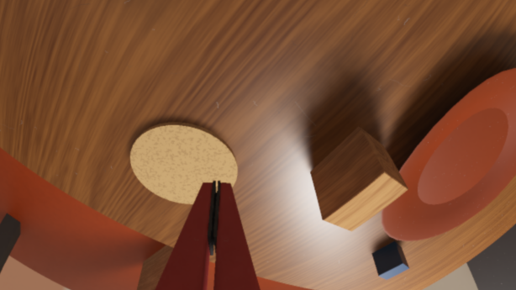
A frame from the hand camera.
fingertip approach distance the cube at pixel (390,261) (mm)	44
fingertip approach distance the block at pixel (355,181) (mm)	26
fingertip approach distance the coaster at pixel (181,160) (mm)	64
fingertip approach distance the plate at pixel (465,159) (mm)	62
